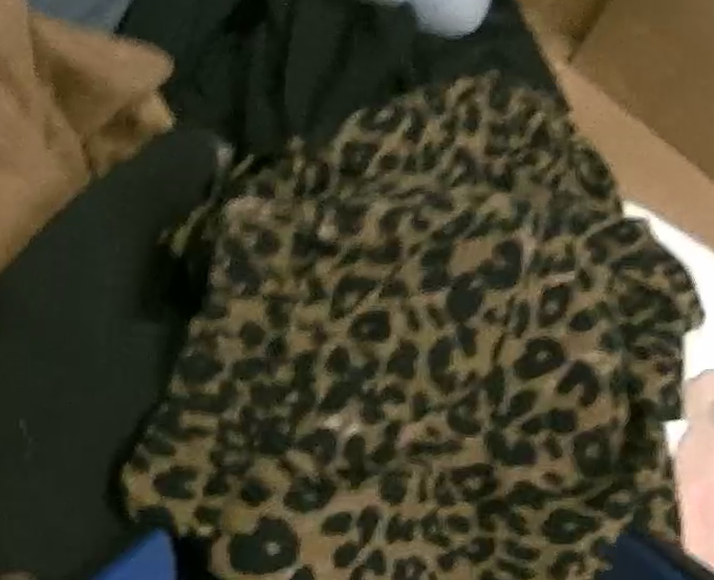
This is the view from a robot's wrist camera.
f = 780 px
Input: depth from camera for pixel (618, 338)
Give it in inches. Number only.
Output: 17.5
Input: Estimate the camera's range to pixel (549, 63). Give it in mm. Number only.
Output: 726
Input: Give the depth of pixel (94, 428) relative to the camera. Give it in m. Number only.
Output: 0.308
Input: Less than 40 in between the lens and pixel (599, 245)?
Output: Yes
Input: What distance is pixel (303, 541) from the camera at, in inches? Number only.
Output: 11.8
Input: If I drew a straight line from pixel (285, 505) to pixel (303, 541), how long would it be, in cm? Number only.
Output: 1.7
